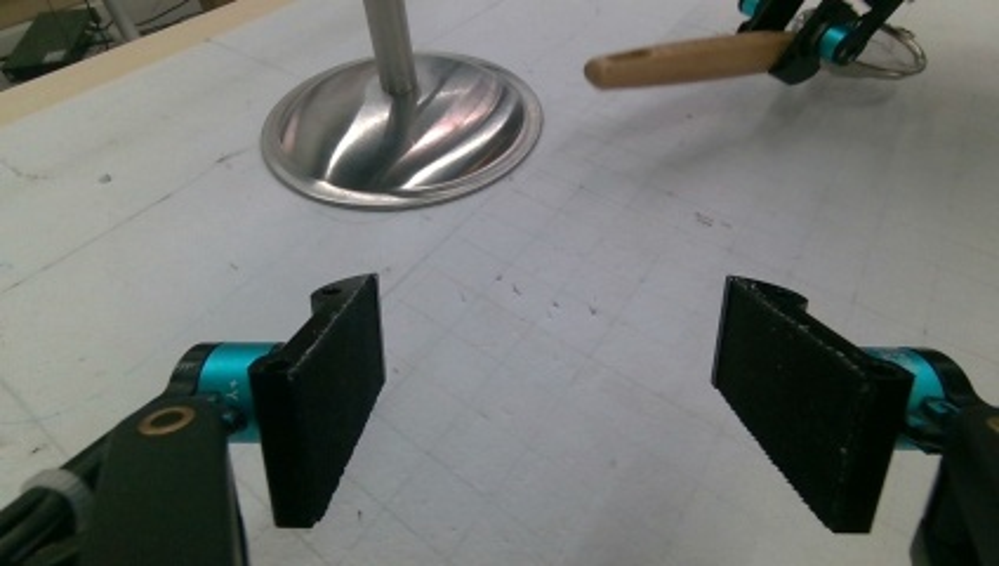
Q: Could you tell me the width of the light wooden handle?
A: Best guess: 1.8 centimetres.
